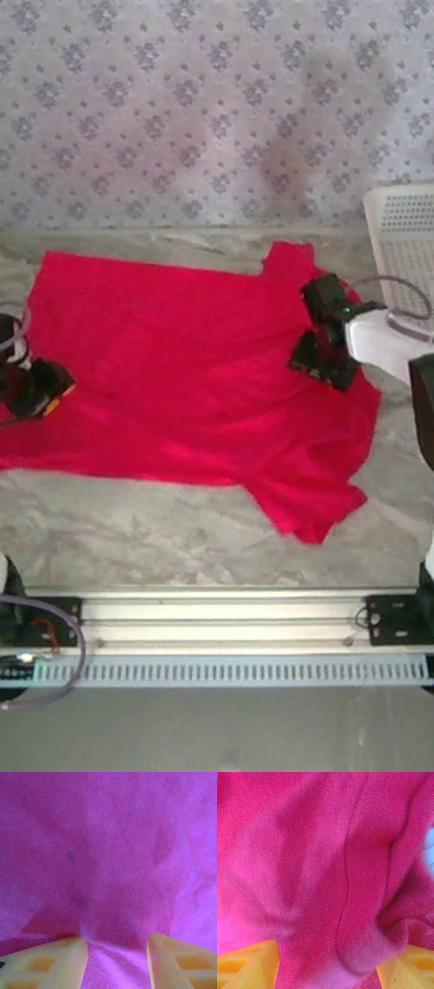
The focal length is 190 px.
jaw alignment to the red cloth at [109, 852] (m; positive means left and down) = +0.002, -0.043
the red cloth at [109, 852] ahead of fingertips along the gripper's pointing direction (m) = 0.011
